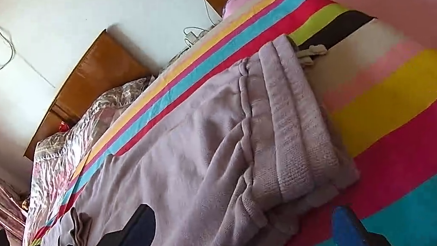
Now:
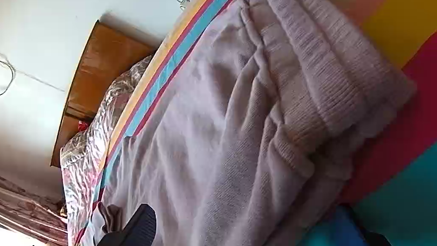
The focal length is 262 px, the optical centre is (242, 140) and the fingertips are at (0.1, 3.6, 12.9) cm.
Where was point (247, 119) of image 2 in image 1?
[225, 174]
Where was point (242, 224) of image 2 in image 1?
out of view
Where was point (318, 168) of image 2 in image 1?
[270, 222]
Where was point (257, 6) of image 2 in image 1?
[254, 77]
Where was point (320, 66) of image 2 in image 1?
[288, 147]
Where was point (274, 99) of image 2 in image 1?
[248, 164]
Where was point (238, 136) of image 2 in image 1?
[215, 185]
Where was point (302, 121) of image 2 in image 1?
[265, 186]
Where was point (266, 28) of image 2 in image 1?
[256, 100]
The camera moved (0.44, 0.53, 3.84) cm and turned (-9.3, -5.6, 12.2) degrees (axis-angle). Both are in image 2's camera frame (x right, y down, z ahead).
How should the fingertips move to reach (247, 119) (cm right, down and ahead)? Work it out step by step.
Same point in image 1: (225, 174)
Lens distortion: small
Corrected for the turn = (225, 174) rotated by (9.3, 5.6, -12.2) degrees = (254, 132)
Shift in y = 132 - 119 = 13 px
Pixels from centre = 132 - 140 = -8 px
Depth = (focal length · move down - pixels from centre · move ahead) / shift = (262 · 0.53 - (-8) · 3.84) / 13 = (138.86 - (-30.72)) / 13 = 169.58 / 13 = 13.0 cm
Right of the camera = (x - centre x) · depth / focal length = (247 - 242) · 13.0 / 262 = 0.2 cm
Down from the camera = (y - centre y) · depth / focal length = (119 - 140) · 13.0 / 262 = -1.0 cm
From the fingertips = (right, down, depth) - fingertips = (0.2, -1.0, 13.0) - (0.1, 3.6, 12.9) = (0.1, -4.6, 0.1) cm
Would the fingertips close on that exact spot? no
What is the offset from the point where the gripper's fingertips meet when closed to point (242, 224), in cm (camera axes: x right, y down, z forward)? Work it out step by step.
Same point in image 1: out of view, so can't triangulate
Estimated depth ≈ 12.6 cm
Right of the camera ≈ 0.0 cm
Down from the camera ≈ 4.2 cm
From the fingertips = (right, down, depth) - fingertips = (0.0, 4.2, 12.6) - (0.1, 3.6, 12.9) = (-0.1, 0.6, -0.3) cm
Would the fingertips close on that exact spot? yes
